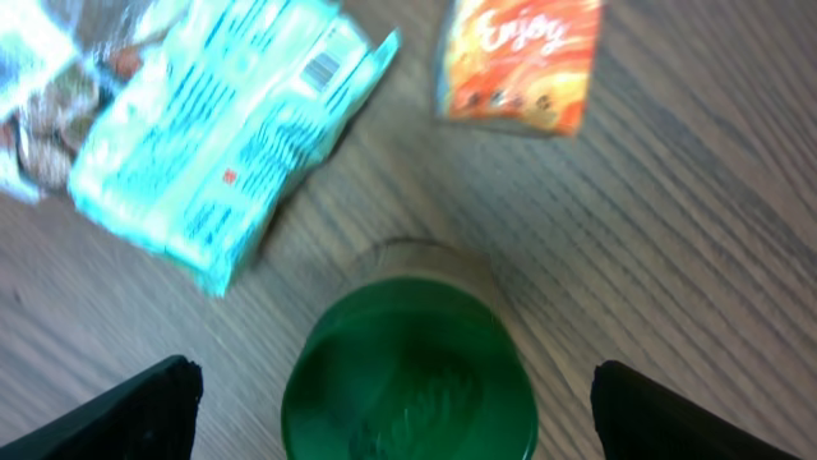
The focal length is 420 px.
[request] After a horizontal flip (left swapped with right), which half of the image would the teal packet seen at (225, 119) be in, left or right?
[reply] right
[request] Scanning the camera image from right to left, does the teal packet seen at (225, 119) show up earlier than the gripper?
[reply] no
